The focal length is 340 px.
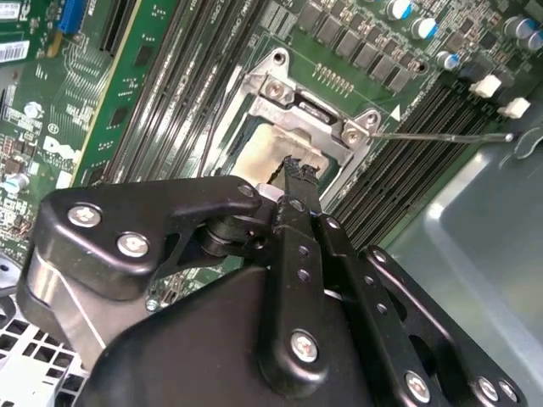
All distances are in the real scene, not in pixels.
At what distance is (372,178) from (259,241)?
0.098m

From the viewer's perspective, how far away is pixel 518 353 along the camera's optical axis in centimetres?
12.6

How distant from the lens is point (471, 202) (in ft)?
0.590

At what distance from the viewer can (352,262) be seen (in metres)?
0.101

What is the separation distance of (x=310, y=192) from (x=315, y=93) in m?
0.053

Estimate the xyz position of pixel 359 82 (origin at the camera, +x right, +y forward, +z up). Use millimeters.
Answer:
(44, 164, 58)

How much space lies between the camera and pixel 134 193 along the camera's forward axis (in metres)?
0.084

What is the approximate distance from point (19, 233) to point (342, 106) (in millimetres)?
203

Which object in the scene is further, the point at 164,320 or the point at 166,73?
the point at 166,73

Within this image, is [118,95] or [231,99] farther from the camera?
[231,99]

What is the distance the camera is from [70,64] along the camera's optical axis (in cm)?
15.6

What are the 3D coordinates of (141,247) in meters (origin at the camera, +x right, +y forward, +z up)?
(-0.027, 0.070, -0.009)

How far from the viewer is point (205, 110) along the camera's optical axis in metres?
0.167

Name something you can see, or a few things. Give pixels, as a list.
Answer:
- thin wire lever (441, 136)

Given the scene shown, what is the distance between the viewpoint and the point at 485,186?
6.91 inches

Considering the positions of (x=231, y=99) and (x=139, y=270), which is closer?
(x=139, y=270)

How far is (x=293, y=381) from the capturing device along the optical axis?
0.057 metres

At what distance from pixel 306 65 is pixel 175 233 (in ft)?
0.356
